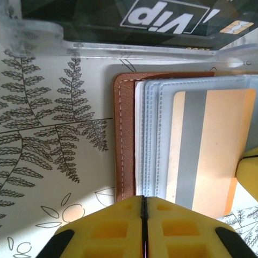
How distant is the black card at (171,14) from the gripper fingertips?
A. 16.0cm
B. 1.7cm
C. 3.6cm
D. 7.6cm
D. 7.6cm
